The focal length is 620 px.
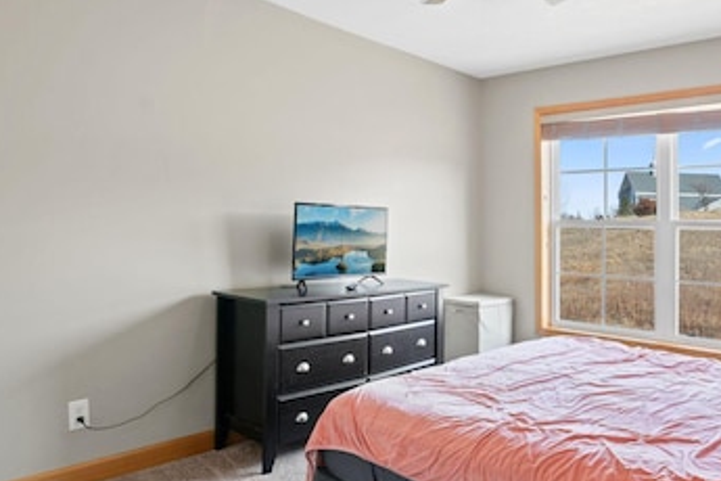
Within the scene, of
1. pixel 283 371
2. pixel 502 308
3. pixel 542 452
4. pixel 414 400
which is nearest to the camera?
pixel 542 452

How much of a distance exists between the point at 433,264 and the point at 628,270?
1.46m

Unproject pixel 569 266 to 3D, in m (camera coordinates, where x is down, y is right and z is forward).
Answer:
(0.21, 1.67, 4.73)

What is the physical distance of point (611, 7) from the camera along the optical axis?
340cm

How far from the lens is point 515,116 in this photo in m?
4.95

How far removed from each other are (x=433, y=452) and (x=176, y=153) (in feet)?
6.95

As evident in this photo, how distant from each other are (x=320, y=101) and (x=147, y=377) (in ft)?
6.31

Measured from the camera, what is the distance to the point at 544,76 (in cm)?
475

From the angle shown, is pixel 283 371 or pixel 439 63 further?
pixel 439 63

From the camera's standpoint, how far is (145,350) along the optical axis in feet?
10.6

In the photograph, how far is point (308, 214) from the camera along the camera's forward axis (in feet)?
11.6

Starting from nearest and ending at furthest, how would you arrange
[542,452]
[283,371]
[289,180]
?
[542,452], [283,371], [289,180]

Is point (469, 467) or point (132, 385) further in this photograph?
point (132, 385)

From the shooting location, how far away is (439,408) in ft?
7.07

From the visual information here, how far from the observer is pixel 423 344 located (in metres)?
3.84

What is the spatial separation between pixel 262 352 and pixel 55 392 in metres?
0.92

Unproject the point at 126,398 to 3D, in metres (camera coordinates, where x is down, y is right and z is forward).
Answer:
(0.78, -1.13, 3.16)

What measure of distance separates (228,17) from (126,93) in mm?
746

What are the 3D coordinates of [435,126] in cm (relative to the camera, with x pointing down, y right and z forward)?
(-89, 60, 476)

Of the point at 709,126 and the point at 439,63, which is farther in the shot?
the point at 439,63

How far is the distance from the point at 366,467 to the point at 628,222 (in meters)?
3.05

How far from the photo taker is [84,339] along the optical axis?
3022mm

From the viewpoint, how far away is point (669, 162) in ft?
13.6
